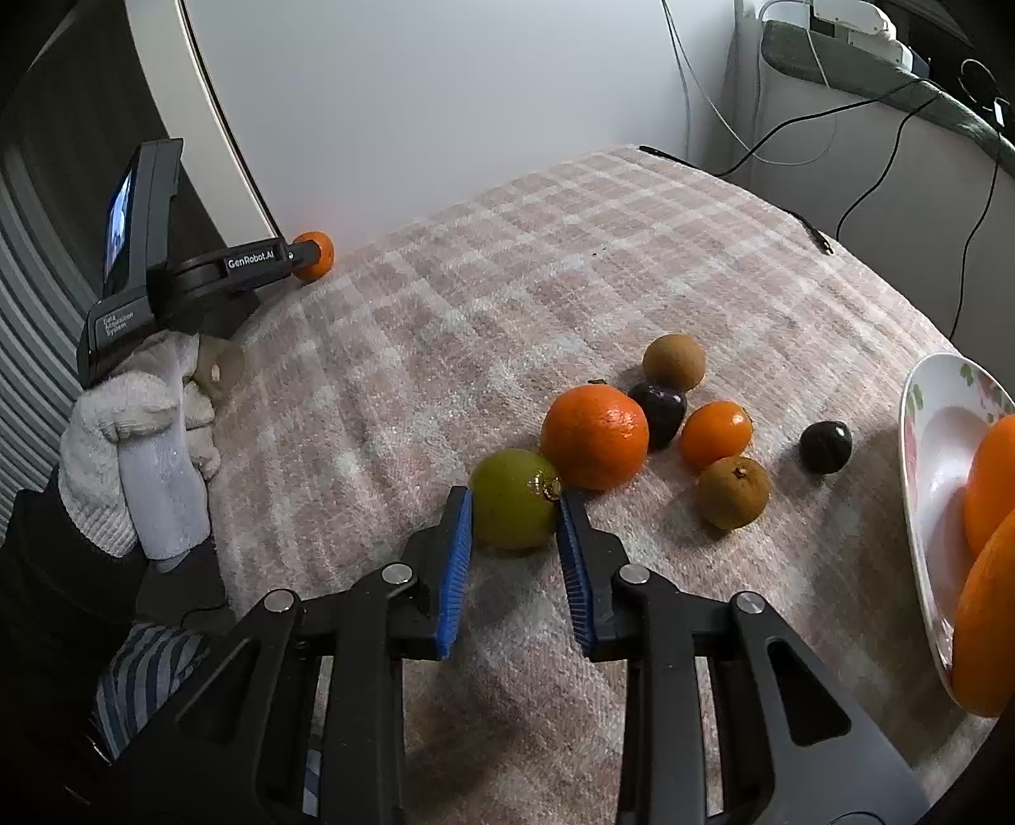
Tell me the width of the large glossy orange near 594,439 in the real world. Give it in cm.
~3.5 cm

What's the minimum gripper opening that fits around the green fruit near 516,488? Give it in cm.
~2.6 cm

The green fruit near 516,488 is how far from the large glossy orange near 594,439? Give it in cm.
~2.8 cm

